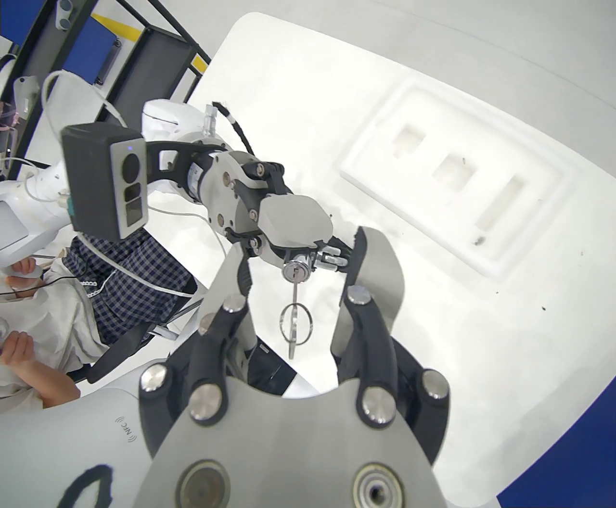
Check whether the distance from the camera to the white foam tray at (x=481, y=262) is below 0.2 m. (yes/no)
No

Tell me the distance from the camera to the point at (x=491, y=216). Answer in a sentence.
The camera sees the point at (x=491, y=216) at a depth of 0.34 m.

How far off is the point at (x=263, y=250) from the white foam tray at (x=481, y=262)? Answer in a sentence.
The distance separating the white foam tray at (x=481, y=262) and the point at (x=263, y=250) is roughly 0.34 m.

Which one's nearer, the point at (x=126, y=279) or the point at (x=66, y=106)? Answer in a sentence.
Of the point at (x=126, y=279) and the point at (x=66, y=106), the shallower in depth is the point at (x=126, y=279).

